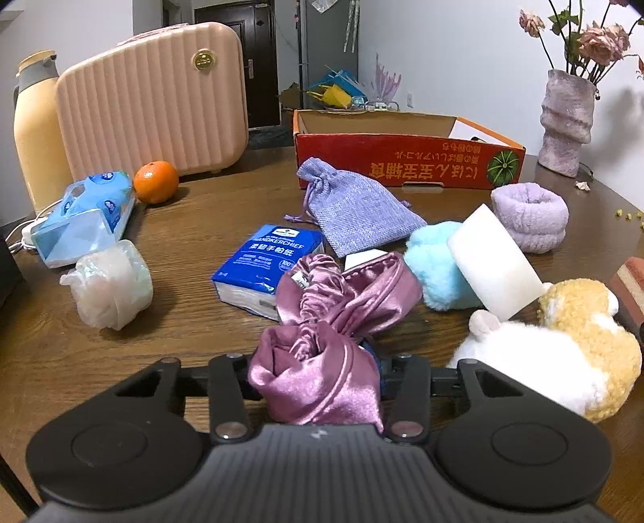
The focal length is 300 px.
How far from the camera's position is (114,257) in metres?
0.167

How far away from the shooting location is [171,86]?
1.046 feet

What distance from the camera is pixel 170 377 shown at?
81mm

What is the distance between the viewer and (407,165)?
13.78 inches

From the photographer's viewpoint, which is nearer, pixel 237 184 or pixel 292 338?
pixel 292 338

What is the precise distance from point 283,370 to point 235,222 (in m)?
0.230

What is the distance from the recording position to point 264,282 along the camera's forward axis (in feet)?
0.612

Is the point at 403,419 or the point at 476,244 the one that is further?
the point at 476,244

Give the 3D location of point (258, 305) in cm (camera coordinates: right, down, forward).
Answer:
(-4.1, 2.4, 19.3)

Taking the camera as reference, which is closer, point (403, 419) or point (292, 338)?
point (403, 419)

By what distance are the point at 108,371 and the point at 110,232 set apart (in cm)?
15.9

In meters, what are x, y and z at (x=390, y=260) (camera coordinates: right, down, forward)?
(0.035, -0.004, 0.148)

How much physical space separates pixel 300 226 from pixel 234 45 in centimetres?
28.0

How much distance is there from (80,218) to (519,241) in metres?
0.429

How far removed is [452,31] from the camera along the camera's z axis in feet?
3.318

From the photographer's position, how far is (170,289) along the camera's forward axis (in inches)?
8.71

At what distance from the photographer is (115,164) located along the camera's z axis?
36.1cm

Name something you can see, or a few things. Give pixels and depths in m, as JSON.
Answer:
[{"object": "yellow-and-white plush", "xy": [556, 350], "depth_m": 0.106}, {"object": "light-blue plush", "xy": [435, 274], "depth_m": 0.191}, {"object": "mauve satin cloth", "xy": [322, 346], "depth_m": 0.113}, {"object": "white foam cylinder", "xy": [495, 262], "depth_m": 0.123}, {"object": "blue tissue pack", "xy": [268, 266], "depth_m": 0.198}, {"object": "red cardboard box", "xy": [407, 161], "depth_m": 0.346}]
